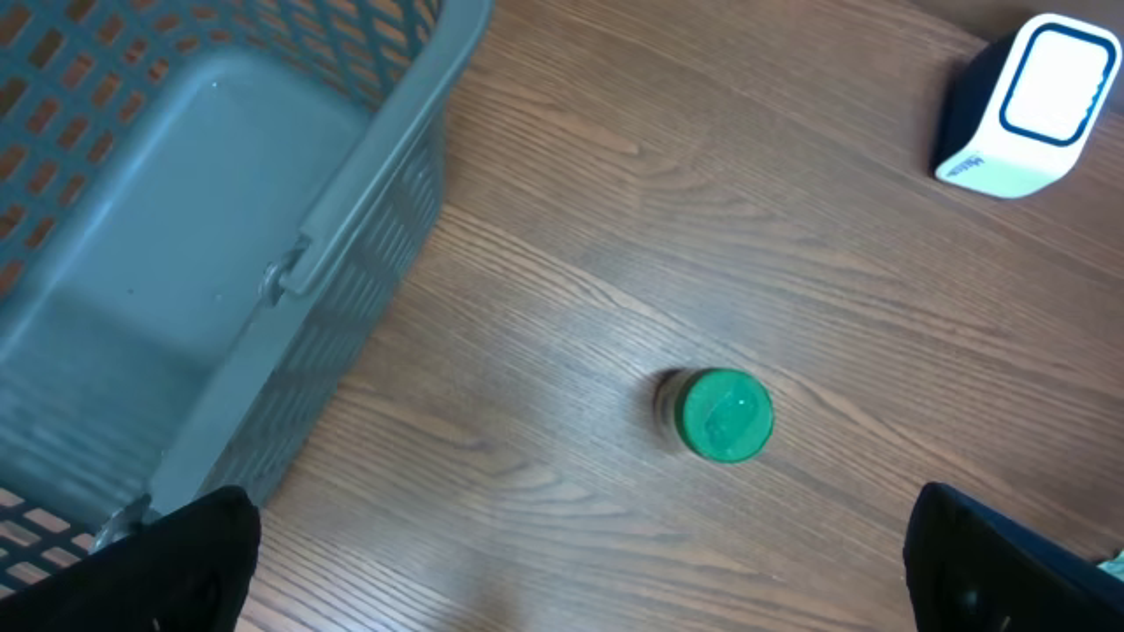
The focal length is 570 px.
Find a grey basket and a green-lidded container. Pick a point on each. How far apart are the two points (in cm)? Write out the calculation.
Grey basket: pixel (220, 202), depth ≈ 46.1 cm
Green-lidded container: pixel (712, 401), depth ≈ 39.4 cm
Offset across the image ≈ 41.1 cm
Depth offset = 46.1 − 39.4 = 6.7 cm
Distance = √(offset across the image² + depth offset²) = √(41.1² + 6.7²) = 41.6 cm
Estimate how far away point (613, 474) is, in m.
0.467
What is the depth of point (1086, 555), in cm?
49.4
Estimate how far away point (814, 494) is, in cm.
47.9
